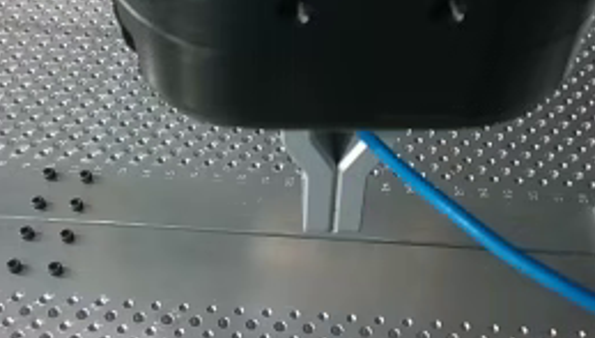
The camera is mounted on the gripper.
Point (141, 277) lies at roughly 511 mm from the camera.
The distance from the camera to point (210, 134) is 610 mm.
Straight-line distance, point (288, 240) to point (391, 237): 81 mm.
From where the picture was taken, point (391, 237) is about 544 mm away.
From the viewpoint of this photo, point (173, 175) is 576 mm away.
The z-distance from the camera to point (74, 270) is 513 mm.
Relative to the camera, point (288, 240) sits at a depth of 539 mm.
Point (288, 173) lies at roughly 583 mm from the camera.
